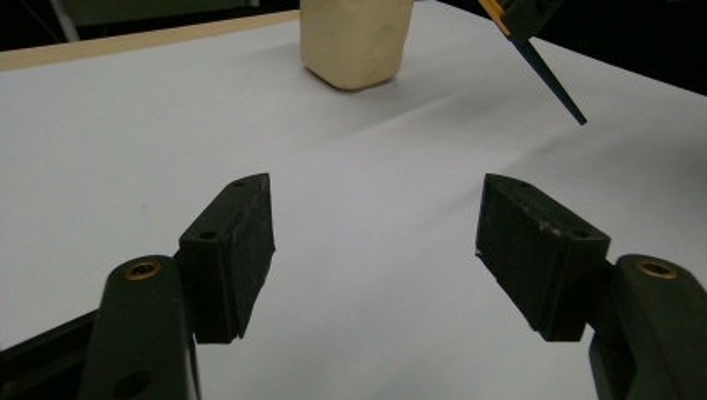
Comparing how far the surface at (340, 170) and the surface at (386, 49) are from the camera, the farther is the surface at (386, 49).
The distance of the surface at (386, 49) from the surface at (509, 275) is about 0.281 m.
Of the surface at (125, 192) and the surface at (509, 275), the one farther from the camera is the surface at (125, 192).
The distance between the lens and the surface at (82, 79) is 0.315 m.
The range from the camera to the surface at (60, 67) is 0.325 m.
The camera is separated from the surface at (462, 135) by 0.309 m.
